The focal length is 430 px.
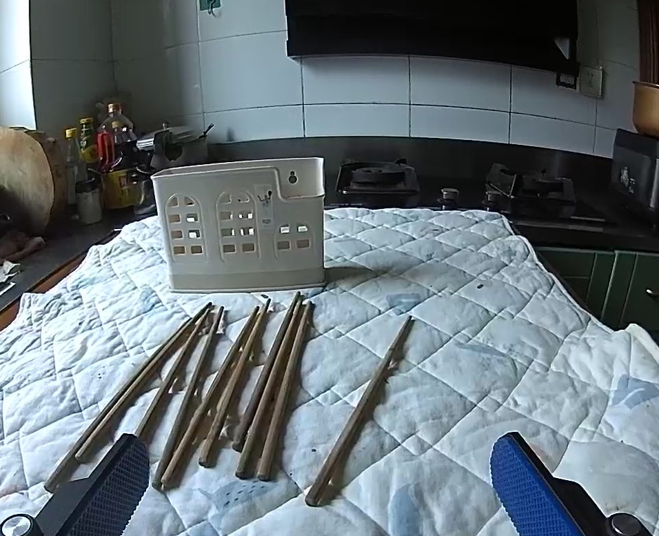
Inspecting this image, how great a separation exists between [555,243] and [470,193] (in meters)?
0.33

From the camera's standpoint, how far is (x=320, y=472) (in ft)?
0.78

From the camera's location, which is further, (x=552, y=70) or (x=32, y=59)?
(x=552, y=70)

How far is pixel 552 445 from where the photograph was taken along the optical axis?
0.25m

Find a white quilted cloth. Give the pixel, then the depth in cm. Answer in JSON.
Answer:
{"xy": [491, 401], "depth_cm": 30.1}

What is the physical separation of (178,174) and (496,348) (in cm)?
37.6

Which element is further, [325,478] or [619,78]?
[619,78]

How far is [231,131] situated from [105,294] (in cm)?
95.4

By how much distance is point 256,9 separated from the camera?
1161 mm

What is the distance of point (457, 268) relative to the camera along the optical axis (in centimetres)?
55.0

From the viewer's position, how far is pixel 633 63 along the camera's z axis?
1.09 meters

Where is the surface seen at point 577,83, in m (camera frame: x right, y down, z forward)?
(0.823, -0.640, 1.152)

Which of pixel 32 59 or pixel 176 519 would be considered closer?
pixel 176 519

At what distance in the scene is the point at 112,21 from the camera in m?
1.17

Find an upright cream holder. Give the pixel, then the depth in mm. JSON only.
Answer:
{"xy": [242, 225], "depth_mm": 466}

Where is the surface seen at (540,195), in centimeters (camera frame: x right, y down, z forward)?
(55.0, -20.2, 100.9)

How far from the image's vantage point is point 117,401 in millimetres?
302

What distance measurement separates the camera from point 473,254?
588 mm

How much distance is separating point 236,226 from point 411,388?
26.3 centimetres
